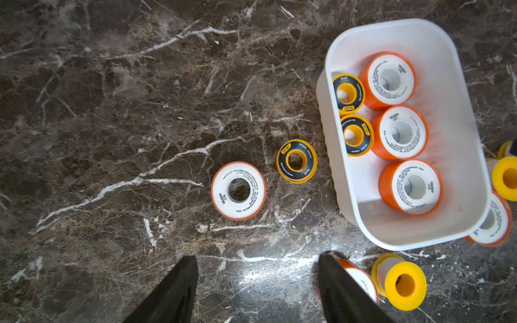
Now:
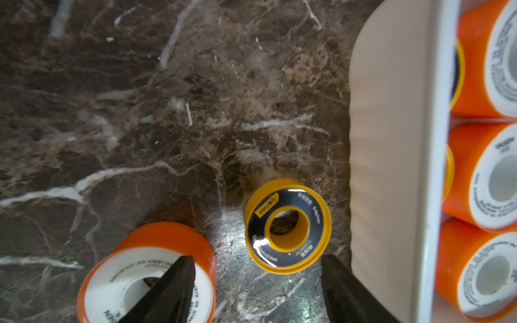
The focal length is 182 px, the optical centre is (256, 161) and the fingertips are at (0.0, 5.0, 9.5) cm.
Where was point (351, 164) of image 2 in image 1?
[324, 135]
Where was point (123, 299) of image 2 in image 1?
[227, 188]
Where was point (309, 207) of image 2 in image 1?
[305, 150]
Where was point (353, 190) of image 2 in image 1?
[327, 145]
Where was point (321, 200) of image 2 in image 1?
[310, 147]
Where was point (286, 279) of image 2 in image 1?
[300, 198]
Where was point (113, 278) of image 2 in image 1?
[224, 177]
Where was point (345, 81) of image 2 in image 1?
[316, 99]
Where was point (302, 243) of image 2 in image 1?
[304, 167]
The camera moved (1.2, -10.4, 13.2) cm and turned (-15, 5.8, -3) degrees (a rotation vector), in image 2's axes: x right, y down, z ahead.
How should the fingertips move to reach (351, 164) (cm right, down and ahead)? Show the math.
Match in image 1: (324, 135)
Lens distortion: small
With the camera's turn undone = (324, 135) rotated by (15, -5.8, 3) degrees = (310, 88)
Disparity in y = 88 - 164 = -76 px
Pixels from centre = 88 - 161 = -73 px
Depth = (focal length * move down - pixels from centre * move ahead) / disparity = (182 * (-10.4) - (-73) * 13.2) / (-76) = (-1892.8 - (-963.6)) / (-76) = -929.2 / (-76) = 12.2 cm
Right of the camera = (x - centre x) * depth / focal length = (351 - 256) * 12.2 / 182 = 6.4 cm
Down from the camera = (y - centre y) * depth / focal length = (164 - 161) * 12.2 / 182 = 0.2 cm
From the fingertips = (right, down, depth) - fingertips = (6.4, 0.2, 12.2) - (0.0, 5.0, 9.5) = (6.4, -4.8, 2.7) cm
Between the fingers? no
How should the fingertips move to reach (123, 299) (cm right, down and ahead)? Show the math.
Match in image 1: (227, 188)
Lens distortion: small
With the camera's turn undone = (227, 188) rotated by (15, -5.8, 3) degrees = (208, 138)
Disparity in y = 138 - 299 = -161 px
Pixels from centre = 138 - 161 = -23 px
Depth = (focal length * move down - pixels from centre * move ahead) / disparity = (182 * (-10.4) - (-23) * 13.2) / (-161) = (-1892.8 - (-303.6)) / (-161) = -1589.2 / (-161) = 9.9 cm
Right of the camera: about -7.3 cm
Down from the camera: about 7.1 cm
From the fingertips = (right, down, depth) - fingertips = (-7.3, 7.1, 9.9) - (0.0, 5.0, 9.5) = (-7.3, 2.1, 0.4) cm
Between the fingers? no
